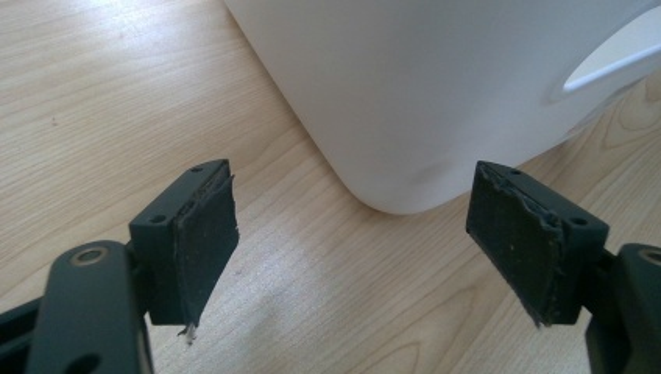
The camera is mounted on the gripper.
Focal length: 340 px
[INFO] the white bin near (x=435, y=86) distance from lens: 9.6 cm
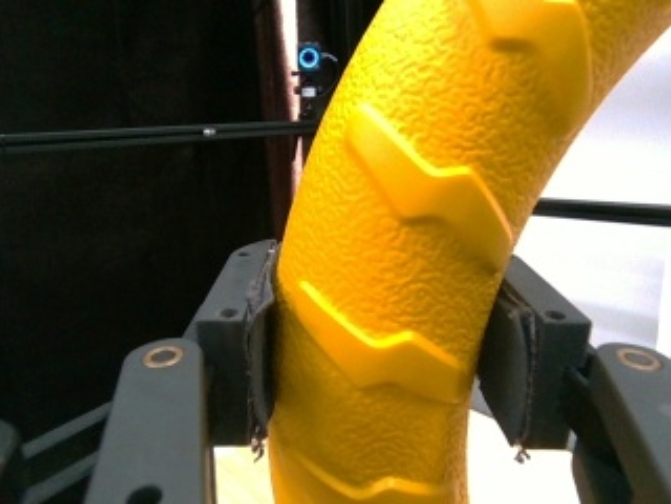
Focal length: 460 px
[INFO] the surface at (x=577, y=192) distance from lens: 159.2 cm
